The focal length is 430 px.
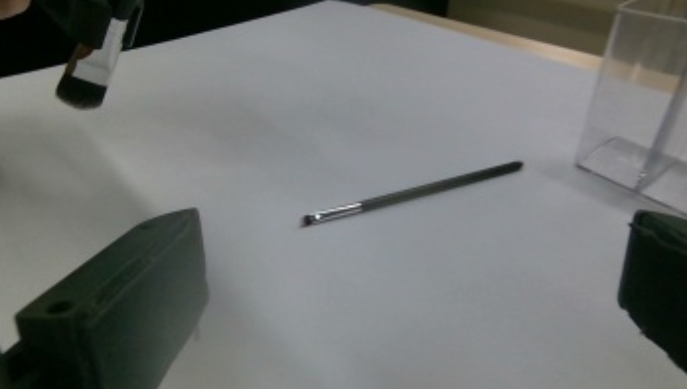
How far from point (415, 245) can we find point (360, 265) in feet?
0.107

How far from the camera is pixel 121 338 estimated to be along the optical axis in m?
0.062

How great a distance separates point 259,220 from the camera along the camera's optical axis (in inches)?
10.27

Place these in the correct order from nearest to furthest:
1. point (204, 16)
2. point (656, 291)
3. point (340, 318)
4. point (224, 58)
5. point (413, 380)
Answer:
point (656, 291)
point (413, 380)
point (340, 318)
point (224, 58)
point (204, 16)

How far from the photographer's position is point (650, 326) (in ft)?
0.251

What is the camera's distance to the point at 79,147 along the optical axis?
1.150 feet

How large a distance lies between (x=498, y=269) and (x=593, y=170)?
11.2cm

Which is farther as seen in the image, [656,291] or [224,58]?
[224,58]

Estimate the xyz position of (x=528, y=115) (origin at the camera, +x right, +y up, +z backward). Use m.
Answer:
(0.148, 0.063, -0.333)

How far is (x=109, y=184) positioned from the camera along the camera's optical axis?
0.306 metres

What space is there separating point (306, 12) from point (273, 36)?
4.09 inches

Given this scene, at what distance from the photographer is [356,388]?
173 millimetres

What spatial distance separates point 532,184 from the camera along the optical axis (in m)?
0.264

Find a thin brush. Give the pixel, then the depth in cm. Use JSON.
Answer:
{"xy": [413, 194], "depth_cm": 26.2}

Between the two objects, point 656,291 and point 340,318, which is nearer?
point 656,291

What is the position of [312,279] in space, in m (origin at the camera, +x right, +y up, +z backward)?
(-0.015, -0.043, -0.220)

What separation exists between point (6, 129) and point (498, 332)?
0.424 meters

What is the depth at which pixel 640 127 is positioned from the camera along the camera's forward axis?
0.751 feet
